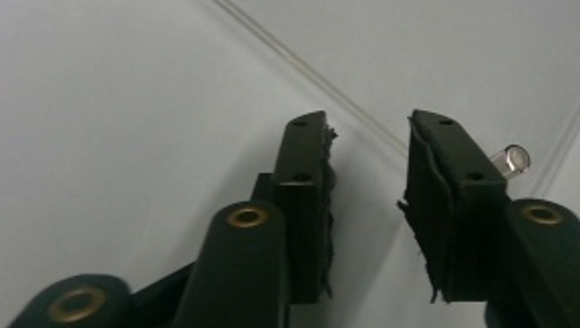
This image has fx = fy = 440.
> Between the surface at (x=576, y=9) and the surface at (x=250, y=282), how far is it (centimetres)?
18.8 cm.
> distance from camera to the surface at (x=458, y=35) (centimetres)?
15.7 cm.
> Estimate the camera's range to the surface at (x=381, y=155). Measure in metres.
0.130 m.
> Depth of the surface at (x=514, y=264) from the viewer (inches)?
2.6 in.
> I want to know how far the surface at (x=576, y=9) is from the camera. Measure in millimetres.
173 mm.
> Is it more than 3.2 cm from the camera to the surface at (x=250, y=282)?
Yes.
